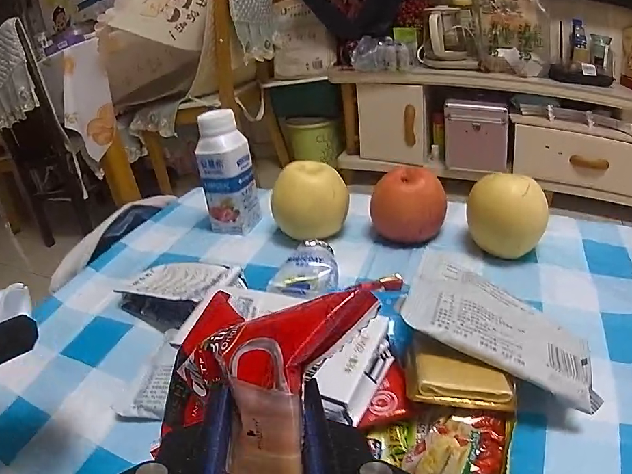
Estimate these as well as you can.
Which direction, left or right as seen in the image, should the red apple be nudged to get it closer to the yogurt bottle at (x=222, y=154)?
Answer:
Left
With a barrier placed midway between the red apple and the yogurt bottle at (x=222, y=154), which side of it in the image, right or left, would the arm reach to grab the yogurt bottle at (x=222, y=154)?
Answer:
Left
